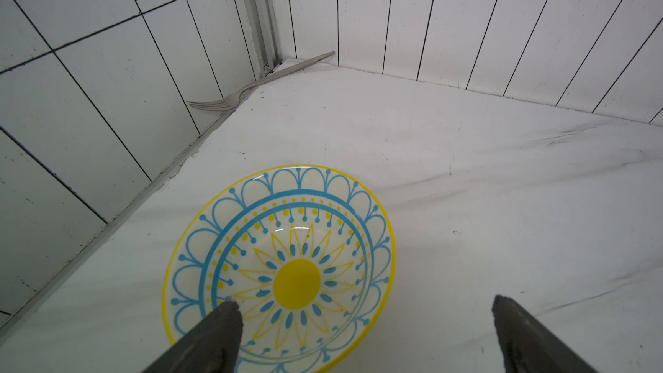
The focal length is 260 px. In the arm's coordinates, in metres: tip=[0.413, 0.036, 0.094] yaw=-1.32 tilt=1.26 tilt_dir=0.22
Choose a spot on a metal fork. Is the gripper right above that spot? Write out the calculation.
Metal fork: pixel (285, 71)
Going straight down, the gripper lands at: (349, 339)
Offset right in the image ≈ -0.097 m
Offset up in the image ≈ 0.328 m
Image right, in the arm's axes = (cos(yaw), sin(yaw)) = (cos(-1.32), sin(-1.32)) = (0.248, -0.969)
Image up, in the arm's axes = (-sin(yaw), cos(yaw)) = (0.969, 0.248)
Move = offset right × image right + offset up × image up = -0.097 × (0.248, -0.969) + 0.328 × (0.969, 0.248) = (0.294, 0.175) m
New position = tip + move = (0.413, 0.036) + (0.294, 0.175) = (0.707, 0.211) m
Distance to move = √(0.294² + 0.175²) = 0.342 m
Lined up (within 0.02 m)? 0.342 ≥ 0.02, so no
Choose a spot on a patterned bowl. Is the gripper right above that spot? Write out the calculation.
Patterned bowl: pixel (298, 282)
Going straight down, the gripper lands at: (349, 339)
Offset right in the image ≈ -0.033 m
Offset up in the image ≈ 0.040 m
Image right, in the arm's axes = (cos(yaw), sin(yaw)) = (cos(-1.32), sin(-1.32)) = (0.248, -0.969)
Image up, in the arm's axes = (-sin(yaw), cos(yaw)) = (0.969, 0.248)
Move = offset right × image right + offset up × image up = -0.033 × (0.248, -0.969) + 0.040 × (0.969, 0.248) = (0.031, 0.042) m
New position = tip + move = (0.413, 0.036) + (0.031, 0.042) = (0.444, 0.078) m
Distance to move = √(0.031² + 0.042²) = 0.052 m
Lined up (within 0.02 m)? 0.052 ≥ 0.02, so no
